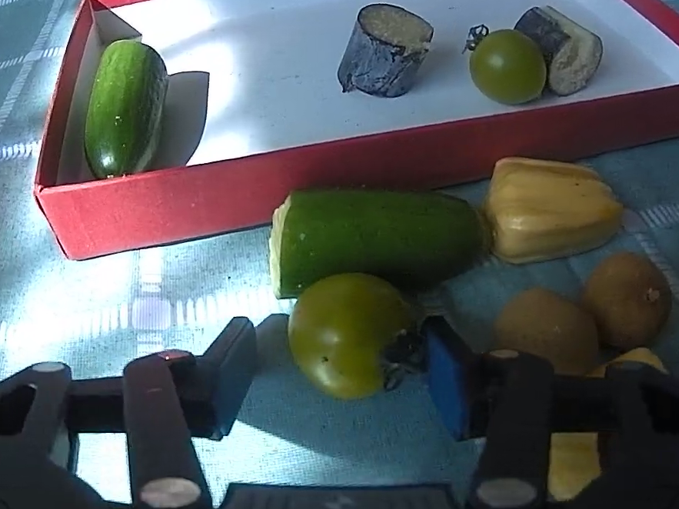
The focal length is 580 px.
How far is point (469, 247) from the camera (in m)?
0.174
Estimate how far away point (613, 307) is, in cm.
15.2
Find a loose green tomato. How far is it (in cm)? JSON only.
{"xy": [351, 334], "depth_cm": 13.6}
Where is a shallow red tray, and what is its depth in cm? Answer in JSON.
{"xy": [235, 202], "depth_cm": 19.1}
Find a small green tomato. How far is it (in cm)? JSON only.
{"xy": [506, 65], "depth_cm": 23.9}
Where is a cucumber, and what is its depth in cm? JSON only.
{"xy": [125, 108], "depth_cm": 21.1}
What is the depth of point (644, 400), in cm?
7.8
